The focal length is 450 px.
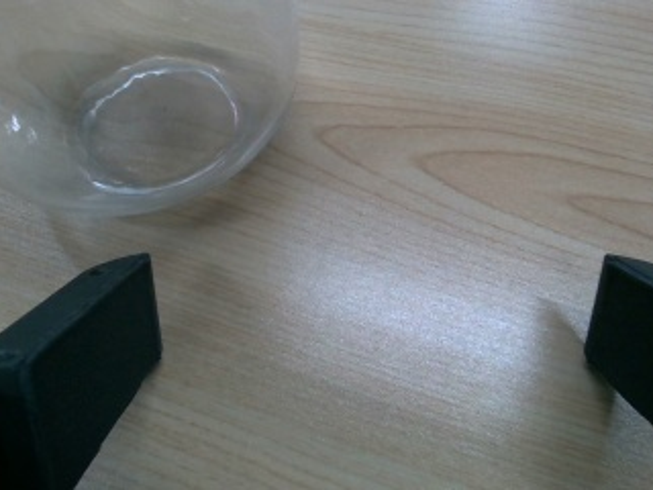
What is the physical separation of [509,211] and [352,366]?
0.182 ft

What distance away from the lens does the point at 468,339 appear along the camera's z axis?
0.10m

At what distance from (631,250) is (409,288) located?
5.5 centimetres

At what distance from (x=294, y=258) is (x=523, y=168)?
0.213 feet

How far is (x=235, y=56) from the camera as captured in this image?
0.14 metres

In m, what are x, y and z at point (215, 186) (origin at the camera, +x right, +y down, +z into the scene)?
(-0.029, -0.015, 0.115)

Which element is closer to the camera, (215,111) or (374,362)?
(374,362)

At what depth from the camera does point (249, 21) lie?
0.14m

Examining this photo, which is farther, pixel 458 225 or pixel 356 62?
pixel 356 62

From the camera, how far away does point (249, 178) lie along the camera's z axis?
11.7cm

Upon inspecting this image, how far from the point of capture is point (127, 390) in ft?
0.24

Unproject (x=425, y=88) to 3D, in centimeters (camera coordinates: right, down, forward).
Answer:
(2.9, -4.6, 12.9)

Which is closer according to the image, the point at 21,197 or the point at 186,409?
the point at 186,409

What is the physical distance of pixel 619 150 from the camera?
0.388 ft

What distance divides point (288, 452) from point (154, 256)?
55mm

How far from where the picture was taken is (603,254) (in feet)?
0.34

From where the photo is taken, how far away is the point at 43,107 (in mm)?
126

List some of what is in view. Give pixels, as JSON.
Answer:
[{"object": "glass jar", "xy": [105, 101]}]
